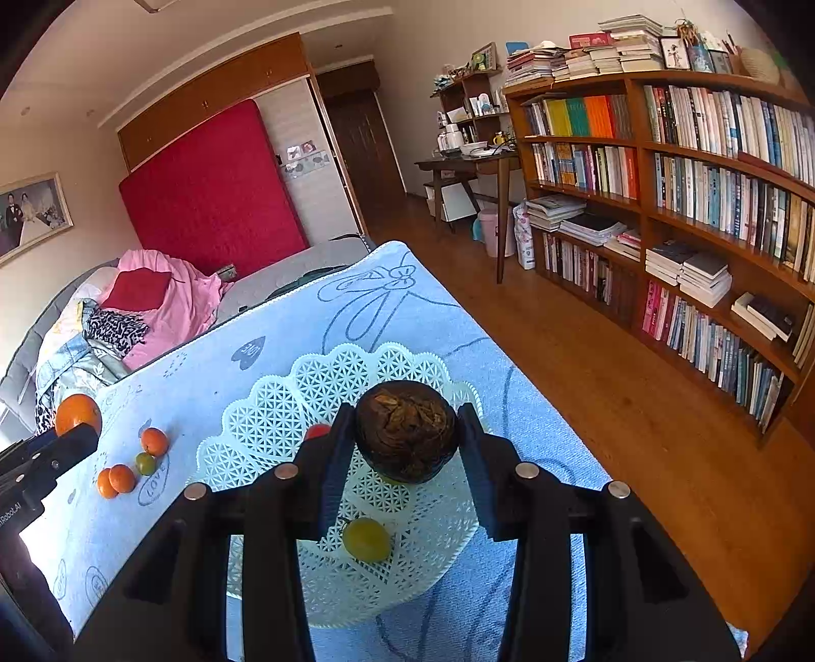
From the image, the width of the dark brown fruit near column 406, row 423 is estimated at 0.035 m.
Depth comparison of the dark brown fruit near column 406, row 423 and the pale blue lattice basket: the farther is the pale blue lattice basket.
